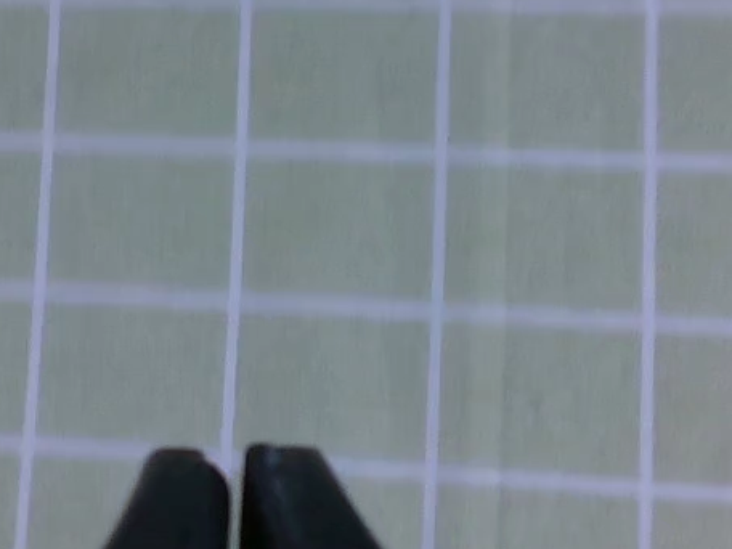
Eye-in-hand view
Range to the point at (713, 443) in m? 0.337
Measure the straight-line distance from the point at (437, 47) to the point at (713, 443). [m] 0.109
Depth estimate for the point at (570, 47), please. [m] 0.342
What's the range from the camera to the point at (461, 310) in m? 0.339
